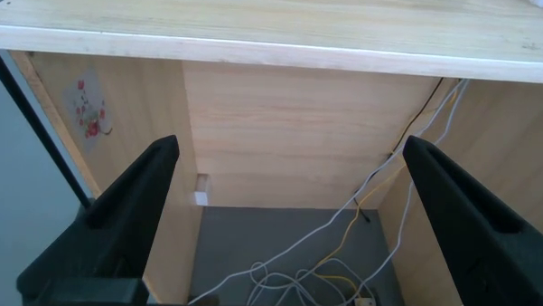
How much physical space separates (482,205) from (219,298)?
1.07 meters

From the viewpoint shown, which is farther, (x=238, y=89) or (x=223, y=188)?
(x=223, y=188)

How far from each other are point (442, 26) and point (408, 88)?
0.63m

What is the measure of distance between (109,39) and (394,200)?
3.744 feet

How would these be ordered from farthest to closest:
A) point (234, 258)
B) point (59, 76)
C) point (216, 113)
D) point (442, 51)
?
point (234, 258) → point (216, 113) → point (59, 76) → point (442, 51)

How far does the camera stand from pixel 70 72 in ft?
1.02

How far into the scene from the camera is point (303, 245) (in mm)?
1165

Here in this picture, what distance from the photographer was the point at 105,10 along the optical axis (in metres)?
0.23

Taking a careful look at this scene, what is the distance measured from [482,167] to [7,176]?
1.61 meters

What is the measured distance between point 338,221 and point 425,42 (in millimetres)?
1074

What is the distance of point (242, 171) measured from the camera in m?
1.08

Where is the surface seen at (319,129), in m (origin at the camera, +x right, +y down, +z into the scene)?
(0.153, -0.072, 0.957)

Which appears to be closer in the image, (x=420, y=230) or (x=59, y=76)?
(x=59, y=76)

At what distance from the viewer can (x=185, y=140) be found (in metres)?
0.86

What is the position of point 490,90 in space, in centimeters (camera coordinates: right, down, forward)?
(53.1, -15.3, 73.2)

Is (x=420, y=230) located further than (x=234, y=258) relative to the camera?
No

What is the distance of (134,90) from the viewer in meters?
0.48

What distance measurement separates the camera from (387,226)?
120.2 centimetres

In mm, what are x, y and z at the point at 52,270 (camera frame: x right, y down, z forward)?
(-51, 27, 70)

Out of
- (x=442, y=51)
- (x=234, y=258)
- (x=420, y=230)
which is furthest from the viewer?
(x=234, y=258)

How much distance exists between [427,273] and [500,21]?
0.87m

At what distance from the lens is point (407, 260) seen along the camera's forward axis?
3.481ft

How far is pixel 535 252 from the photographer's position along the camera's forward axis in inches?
3.03
